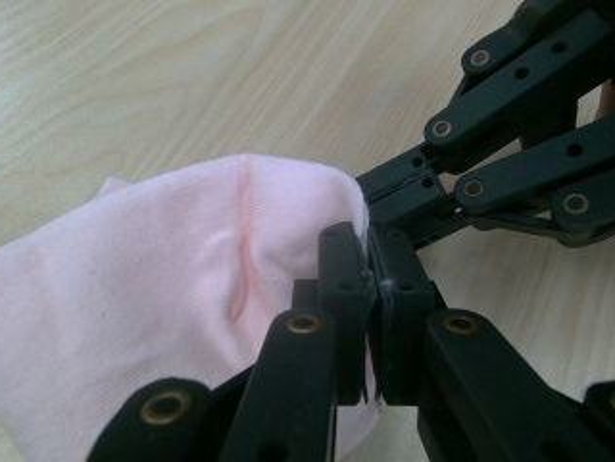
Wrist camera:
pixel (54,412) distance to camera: 7 cm
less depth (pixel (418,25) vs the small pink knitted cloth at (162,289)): The small pink knitted cloth at (162,289)
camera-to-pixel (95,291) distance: 8 cm
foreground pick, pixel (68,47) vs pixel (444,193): Pixel (444,193)
